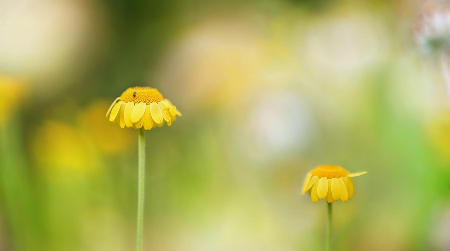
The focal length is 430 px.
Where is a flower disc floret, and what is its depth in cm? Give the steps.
Location: (141, 95)
Opposite edges: (120, 95), (163, 97)
Size in the image = sqrt((163 - 120)**2 + (97 - 95)**2) = 43 px
True size ~ 1.5 cm
Distance from the camera = focal length * true size / size in the image = 430 * 1.5 / 43 = 15.0 cm
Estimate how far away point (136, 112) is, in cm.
14.4
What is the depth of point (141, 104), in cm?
14.6
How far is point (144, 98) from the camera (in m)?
0.15
